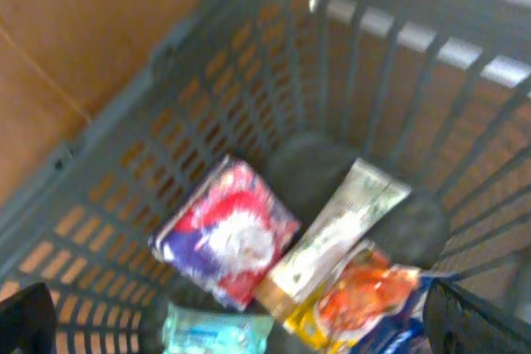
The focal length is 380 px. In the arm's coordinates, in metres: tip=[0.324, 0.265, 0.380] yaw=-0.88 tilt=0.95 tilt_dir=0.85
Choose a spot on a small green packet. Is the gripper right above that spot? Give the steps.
Small green packet: pixel (213, 341)
Where the gripper would land: (308, 352)
Offset right in the picture: about -0.095 m
Offset up in the picture: about 0.009 m
Picture right, in the arm's axes = (cos(yaw), sin(yaw)) = (cos(-0.88), sin(-0.88)) = (0.637, -0.771)
Picture up, in the arm's axes = (-sin(yaw), cos(yaw)) = (0.771, 0.637)
Move = offset right * picture right + offset up * picture up = -0.095 * (0.637, -0.771) + 0.009 * (0.771, 0.637) = (-0.054, 0.079) m
Target = tip + move = (0.324, 0.265) + (-0.054, 0.079) = (0.270, 0.344) m
Length of the move = sqrt((-0.054)^2 + 0.079^2) = 0.096 m
Lined up (within 0.02 m)? 0.096 >= 0.02, so no
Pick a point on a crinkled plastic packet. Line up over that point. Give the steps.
Crinkled plastic packet: pixel (224, 239)
Where the gripper would land: (308, 352)
Offset right in the picture: about -0.071 m
Offset up in the picture: about 0.099 m
Picture right, in the arm's axes = (cos(yaw), sin(yaw)) = (cos(-0.88), sin(-0.88)) = (0.637, -0.771)
Picture up, in the arm's axes = (-sin(yaw), cos(yaw)) = (0.771, 0.637)
Move = offset right * picture right + offset up * picture up = -0.071 * (0.637, -0.771) + 0.099 * (0.771, 0.637) = (0.031, 0.118) m
Target = tip + move = (0.324, 0.265) + (0.031, 0.118) = (0.355, 0.383) m
Length of the move = sqrt(0.031^2 + 0.118^2) = 0.122 m
Lined up already (within 0.02 m)? 0.122 >= 0.02, so no
